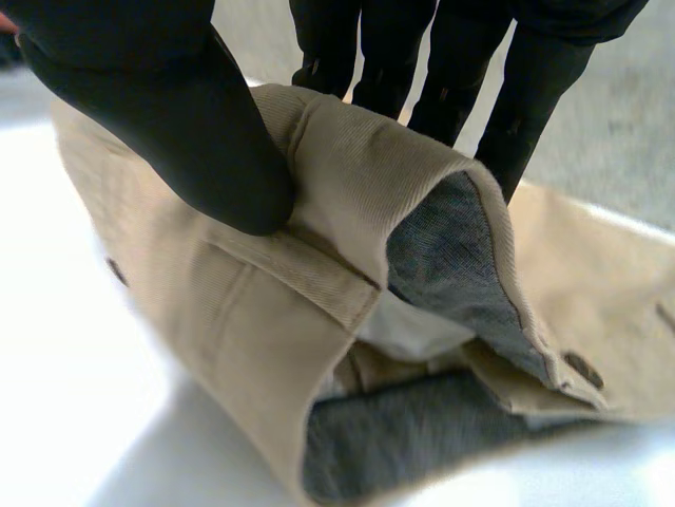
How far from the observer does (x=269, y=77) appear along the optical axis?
2.179 feet
